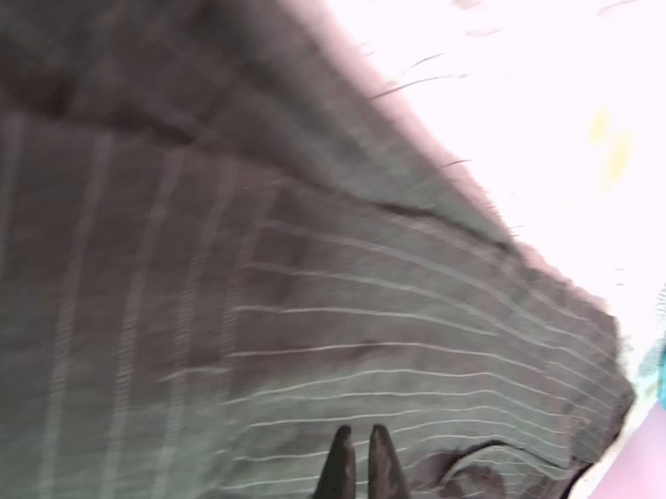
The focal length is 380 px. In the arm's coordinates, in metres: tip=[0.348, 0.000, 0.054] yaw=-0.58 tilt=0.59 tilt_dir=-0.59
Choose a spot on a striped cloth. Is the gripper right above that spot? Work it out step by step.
Striped cloth: pixel (166, 268)
Going straight down, the gripper lands at: (306, 360)
Error right in the image ≈ -0.031 m
Error up in the image ≈ 0.043 m
Image right, in the arm's axes = (cos(yaw), sin(yaw)) = (cos(-0.58), sin(-0.58)) = (0.836, -0.548)
Image up, in the arm's axes = (-sin(yaw), cos(yaw)) = (0.548, 0.836)
Move = error right × image right + error up × image up = -0.031 × (0.836, -0.548) + 0.043 × (0.548, 0.836) = (-0.002, 0.053) m
New position = tip + move = (0.348, 0.000) + (-0.002, 0.053) = (0.346, 0.053) m
Length of the move = √((-0.002)² + 0.053²) = 0.053 m
Lined up (within 0.02 m)? 0.053 ≥ 0.02, so no
